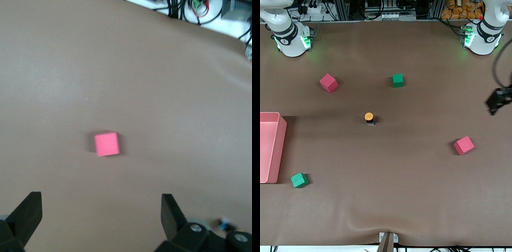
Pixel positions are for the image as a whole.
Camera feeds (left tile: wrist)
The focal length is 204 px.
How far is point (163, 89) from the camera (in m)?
0.617
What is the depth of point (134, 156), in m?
0.627
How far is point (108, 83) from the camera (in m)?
0.615
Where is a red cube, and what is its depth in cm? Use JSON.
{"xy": [106, 144], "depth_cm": 56.6}
